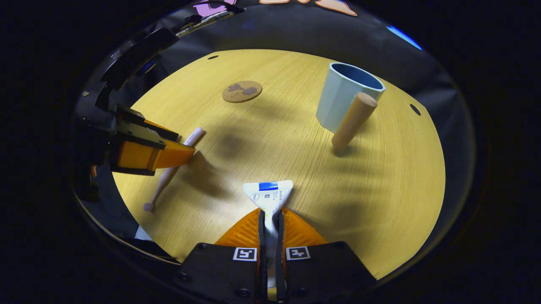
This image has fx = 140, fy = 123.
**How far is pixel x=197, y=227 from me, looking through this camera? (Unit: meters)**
0.130m.

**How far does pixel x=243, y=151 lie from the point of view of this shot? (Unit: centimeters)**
17.7cm.

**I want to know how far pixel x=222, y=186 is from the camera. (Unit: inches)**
6.1in.

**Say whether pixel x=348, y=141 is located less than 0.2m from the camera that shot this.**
Yes.

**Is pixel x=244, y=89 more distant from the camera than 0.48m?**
No.

